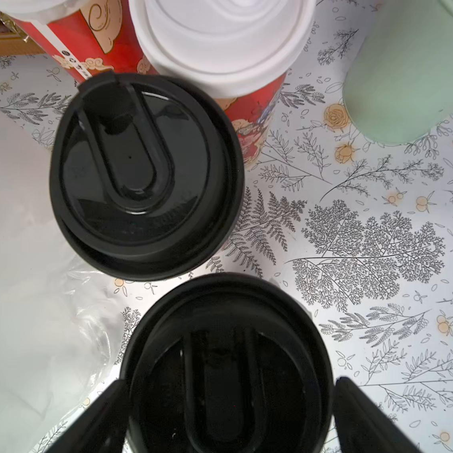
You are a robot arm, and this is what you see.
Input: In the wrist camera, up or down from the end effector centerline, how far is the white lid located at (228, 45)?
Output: 107 mm up
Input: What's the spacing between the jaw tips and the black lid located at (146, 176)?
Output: Roughly 83 mm
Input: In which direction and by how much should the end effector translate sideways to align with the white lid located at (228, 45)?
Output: 1 mm to the left
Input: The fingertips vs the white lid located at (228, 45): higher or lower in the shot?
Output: Lower
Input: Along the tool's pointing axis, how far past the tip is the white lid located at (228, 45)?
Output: Roughly 77 mm
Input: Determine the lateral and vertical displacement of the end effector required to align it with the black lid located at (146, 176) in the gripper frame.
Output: 34 mm to the left, 62 mm up
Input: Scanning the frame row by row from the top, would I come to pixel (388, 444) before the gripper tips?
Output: No
